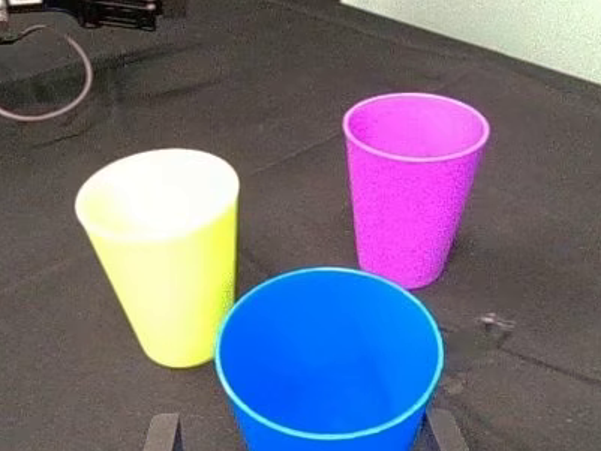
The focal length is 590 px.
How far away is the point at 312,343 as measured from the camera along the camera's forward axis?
0.667 feet

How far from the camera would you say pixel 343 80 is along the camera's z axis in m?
0.51

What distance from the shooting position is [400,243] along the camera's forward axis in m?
0.28

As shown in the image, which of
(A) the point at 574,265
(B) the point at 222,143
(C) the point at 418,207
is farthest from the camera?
(B) the point at 222,143

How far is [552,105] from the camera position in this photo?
1.509ft

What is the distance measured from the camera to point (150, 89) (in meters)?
0.51

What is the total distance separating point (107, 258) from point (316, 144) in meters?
0.23

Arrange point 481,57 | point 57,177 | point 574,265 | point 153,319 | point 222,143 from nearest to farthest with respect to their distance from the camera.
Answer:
point 153,319
point 574,265
point 57,177
point 222,143
point 481,57

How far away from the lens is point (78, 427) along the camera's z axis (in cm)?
23.7

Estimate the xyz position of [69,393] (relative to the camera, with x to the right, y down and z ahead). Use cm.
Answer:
(-10.2, 7.4, 25.1)

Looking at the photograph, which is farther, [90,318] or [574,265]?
[574,265]

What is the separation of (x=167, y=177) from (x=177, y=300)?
5.7 cm

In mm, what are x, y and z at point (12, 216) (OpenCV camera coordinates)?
(-181, -6, 360)

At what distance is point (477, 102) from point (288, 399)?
33.0cm

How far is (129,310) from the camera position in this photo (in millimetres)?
242

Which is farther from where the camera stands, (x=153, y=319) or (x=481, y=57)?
(x=481, y=57)

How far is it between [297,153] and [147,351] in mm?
196

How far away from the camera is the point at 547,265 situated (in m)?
0.31

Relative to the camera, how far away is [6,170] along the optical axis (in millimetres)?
404

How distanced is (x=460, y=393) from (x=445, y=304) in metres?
0.05

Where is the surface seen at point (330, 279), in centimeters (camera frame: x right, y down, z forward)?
(0.9, 1.7, 18.9)

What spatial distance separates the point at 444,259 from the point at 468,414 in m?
0.08

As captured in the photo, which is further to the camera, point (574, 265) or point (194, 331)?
point (574, 265)
